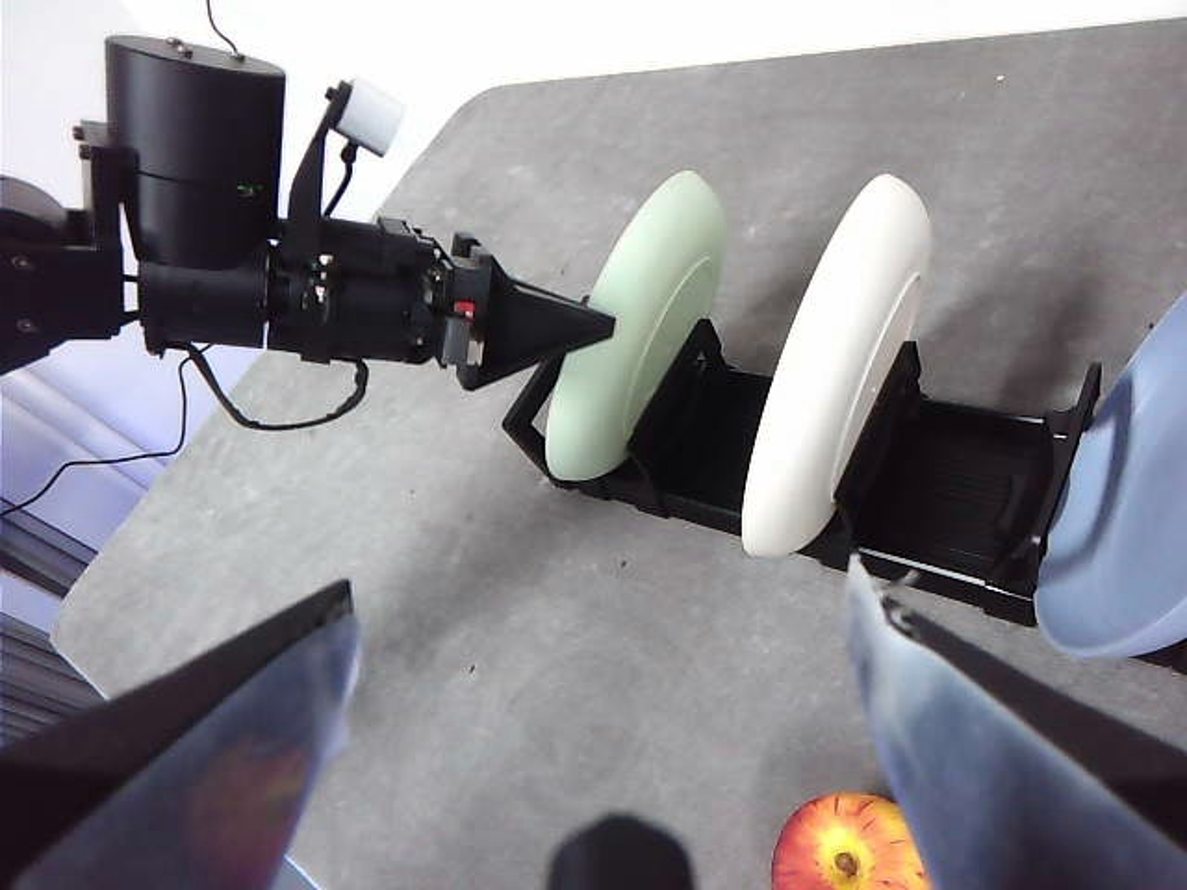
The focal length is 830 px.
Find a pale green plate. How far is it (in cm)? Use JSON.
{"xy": [640, 325], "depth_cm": 43.3}
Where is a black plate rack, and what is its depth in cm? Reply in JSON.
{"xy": [928, 501], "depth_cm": 47.3}
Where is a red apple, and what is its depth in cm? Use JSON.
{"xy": [850, 844], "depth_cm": 35.0}
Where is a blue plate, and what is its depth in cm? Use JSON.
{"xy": [1113, 538], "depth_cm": 40.4}
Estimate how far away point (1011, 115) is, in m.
0.624
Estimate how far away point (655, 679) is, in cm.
48.8
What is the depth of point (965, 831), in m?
0.100
